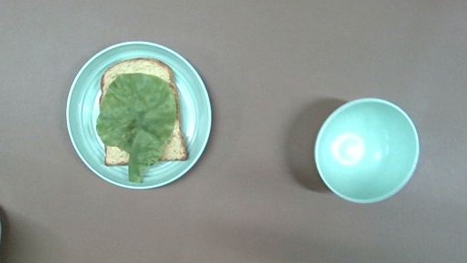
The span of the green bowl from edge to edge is 0.131 meters.
